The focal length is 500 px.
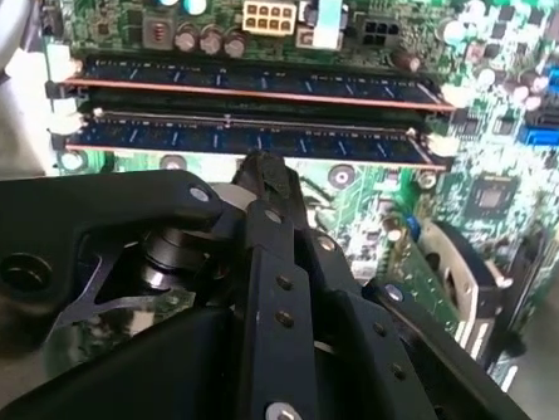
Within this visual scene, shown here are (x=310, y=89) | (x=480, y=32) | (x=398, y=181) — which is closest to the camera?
(x=310, y=89)

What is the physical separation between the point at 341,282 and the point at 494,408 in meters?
0.037

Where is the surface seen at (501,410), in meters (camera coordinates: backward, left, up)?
(-0.092, -0.040, -0.036)

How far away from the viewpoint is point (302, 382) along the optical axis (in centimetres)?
7.0

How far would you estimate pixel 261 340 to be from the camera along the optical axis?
7.4cm

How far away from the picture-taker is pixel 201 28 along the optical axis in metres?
0.182

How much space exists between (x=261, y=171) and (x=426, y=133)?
9.2cm

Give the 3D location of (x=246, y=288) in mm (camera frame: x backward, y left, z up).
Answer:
(-86, 6, -14)

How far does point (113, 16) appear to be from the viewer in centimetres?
18.1

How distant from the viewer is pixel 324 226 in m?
0.237

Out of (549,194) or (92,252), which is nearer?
(92,252)

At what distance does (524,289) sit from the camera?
255 mm

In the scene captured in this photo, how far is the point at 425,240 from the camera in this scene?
0.216m

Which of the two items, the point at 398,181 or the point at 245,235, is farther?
the point at 398,181

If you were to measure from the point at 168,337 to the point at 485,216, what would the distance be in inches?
7.99

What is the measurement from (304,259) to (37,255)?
0.063 meters

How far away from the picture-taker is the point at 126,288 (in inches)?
4.01

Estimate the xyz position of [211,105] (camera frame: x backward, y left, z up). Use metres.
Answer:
(-0.197, 0.027, 0.042)

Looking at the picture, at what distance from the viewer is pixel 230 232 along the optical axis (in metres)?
0.112

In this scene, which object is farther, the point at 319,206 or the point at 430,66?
the point at 319,206

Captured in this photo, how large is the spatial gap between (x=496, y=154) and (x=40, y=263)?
206 millimetres

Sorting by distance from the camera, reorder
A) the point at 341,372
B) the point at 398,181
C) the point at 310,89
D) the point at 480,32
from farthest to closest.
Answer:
1. the point at 398,181
2. the point at 480,32
3. the point at 310,89
4. the point at 341,372
